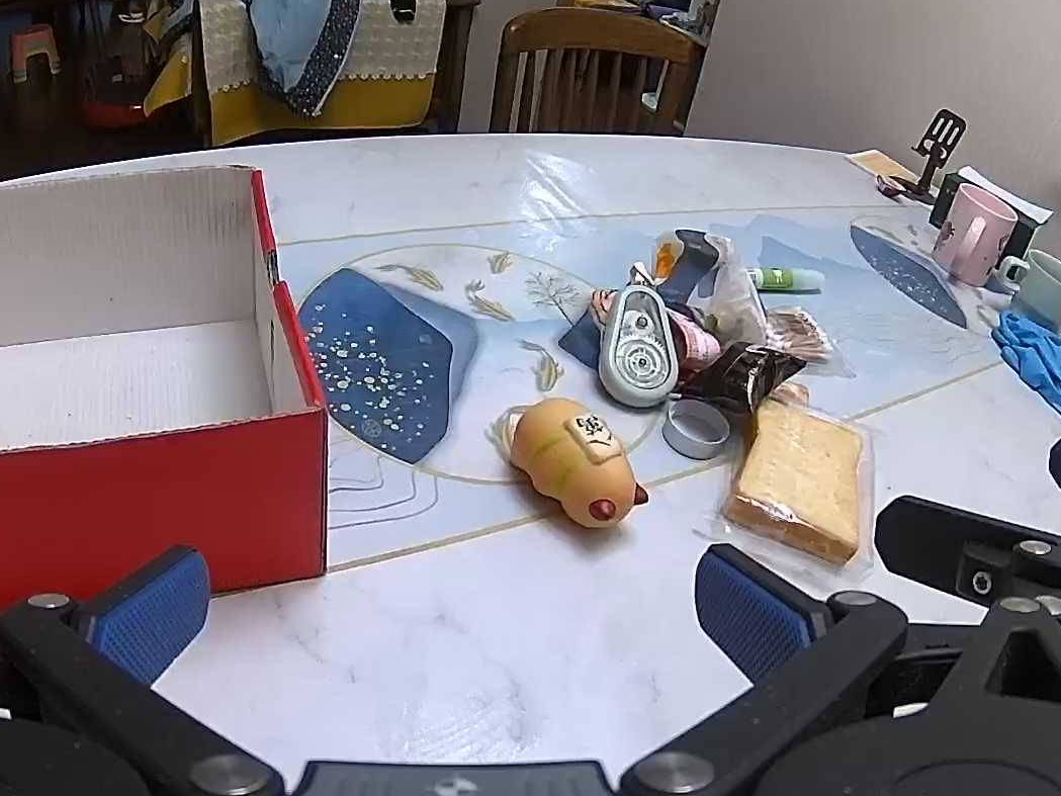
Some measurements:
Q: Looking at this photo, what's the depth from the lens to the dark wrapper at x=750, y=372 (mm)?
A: About 436 millimetres.
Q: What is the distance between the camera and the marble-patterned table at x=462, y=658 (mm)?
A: The marble-patterned table at x=462, y=658 sits about 319 millimetres away.
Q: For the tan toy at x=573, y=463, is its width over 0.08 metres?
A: No.
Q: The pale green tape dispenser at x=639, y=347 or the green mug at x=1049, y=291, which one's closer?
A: The pale green tape dispenser, by the look of it.
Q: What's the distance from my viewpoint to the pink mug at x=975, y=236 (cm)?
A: 66.4 centimetres.
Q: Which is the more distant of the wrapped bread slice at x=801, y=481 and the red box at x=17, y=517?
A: My answer is the wrapped bread slice.
